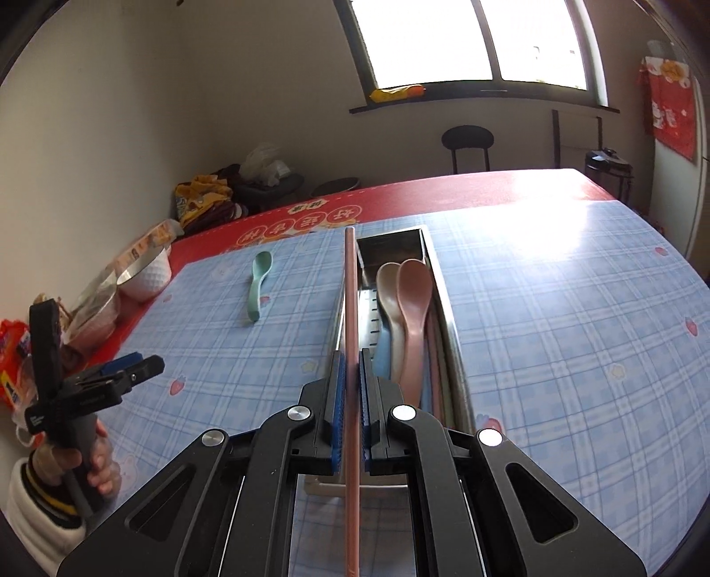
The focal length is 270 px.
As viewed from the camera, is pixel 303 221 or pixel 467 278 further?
pixel 303 221

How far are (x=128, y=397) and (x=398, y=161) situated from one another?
1.328 metres

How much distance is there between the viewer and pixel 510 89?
0.918 m

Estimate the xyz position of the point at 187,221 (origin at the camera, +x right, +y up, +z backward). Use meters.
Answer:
(-0.594, 0.266, -0.846)

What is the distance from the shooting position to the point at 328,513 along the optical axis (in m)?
0.140

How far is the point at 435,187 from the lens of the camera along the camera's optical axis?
525 millimetres

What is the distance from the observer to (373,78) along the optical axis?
1048mm

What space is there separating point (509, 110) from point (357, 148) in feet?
2.604

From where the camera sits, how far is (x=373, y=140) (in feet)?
3.773

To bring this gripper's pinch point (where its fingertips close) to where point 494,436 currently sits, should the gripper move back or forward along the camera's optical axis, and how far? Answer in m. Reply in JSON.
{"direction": "back", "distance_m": 0.067}

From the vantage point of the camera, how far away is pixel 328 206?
58.7cm

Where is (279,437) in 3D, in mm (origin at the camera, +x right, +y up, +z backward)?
(-20, -39, -67)

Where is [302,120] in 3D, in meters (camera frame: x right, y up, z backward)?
(-0.232, 0.841, -1.119)

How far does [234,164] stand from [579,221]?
138.1cm

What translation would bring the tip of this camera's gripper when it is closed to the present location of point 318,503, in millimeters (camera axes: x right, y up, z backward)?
(-23, -106, -18)

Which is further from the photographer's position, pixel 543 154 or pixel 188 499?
pixel 543 154

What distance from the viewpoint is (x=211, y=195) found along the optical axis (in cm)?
94.5

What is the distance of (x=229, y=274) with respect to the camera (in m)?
0.454

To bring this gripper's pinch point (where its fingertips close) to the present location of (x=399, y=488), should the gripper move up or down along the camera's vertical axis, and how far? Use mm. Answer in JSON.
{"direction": "down", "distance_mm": 63}

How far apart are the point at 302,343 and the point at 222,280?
25.6cm

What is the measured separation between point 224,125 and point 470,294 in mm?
1484

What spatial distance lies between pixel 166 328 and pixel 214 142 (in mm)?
1291

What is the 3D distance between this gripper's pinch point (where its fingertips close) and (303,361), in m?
0.139

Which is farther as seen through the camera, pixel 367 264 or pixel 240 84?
pixel 240 84

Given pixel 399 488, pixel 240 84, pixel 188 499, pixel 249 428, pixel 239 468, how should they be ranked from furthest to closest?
pixel 240 84, pixel 249 428, pixel 399 488, pixel 239 468, pixel 188 499

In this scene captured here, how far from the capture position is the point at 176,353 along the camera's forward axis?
318 mm

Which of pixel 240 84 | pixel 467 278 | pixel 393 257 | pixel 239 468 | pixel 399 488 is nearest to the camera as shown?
pixel 239 468
